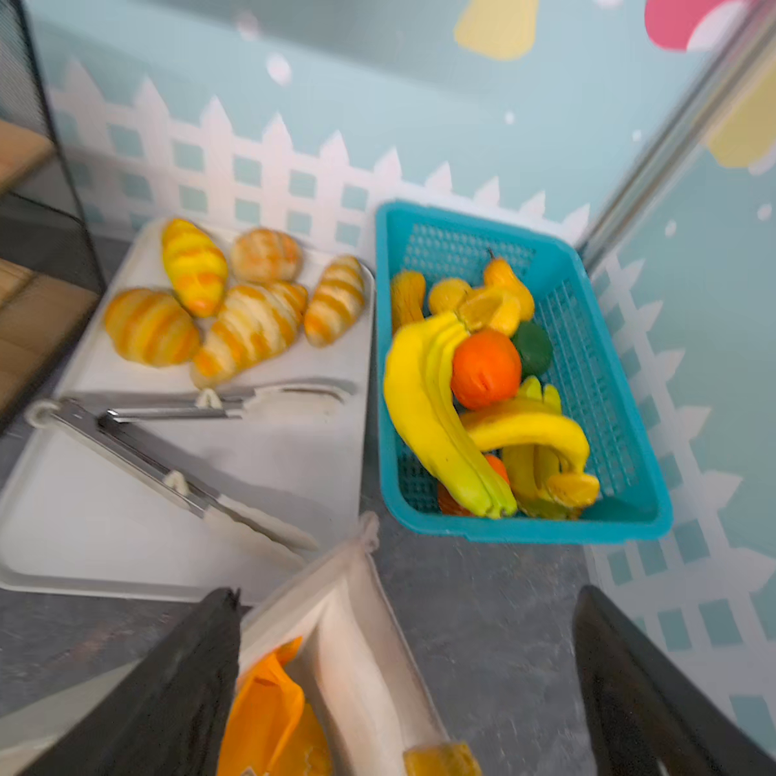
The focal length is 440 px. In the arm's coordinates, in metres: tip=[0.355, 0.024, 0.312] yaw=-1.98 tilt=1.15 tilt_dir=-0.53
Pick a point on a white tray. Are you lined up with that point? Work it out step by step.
White tray: pixel (82, 535)
Going straight down, the gripper lands at: (294, 700)
Offset right in the picture ≈ -0.173 m
Offset up in the picture ≈ 0.093 m
Picture right, in the arm's axes = (cos(yaw), sin(yaw)) = (cos(-1.98), sin(-1.98)) = (-0.398, -0.917)
Picture up, in the arm's axes = (-sin(yaw), cos(yaw)) = (0.917, -0.398)
Move = offset right · picture right + offset up · picture up = -0.173 · (-0.398, -0.917) + 0.093 · (0.917, -0.398) = (0.154, 0.122) m
New position = tip + move = (0.355, 0.024) + (0.154, 0.122) = (0.509, 0.146) m
Distance to move = √(0.154² + 0.122²) = 0.196 m
Lined up (within 0.02 m)? 0.196 ≥ 0.02, so no
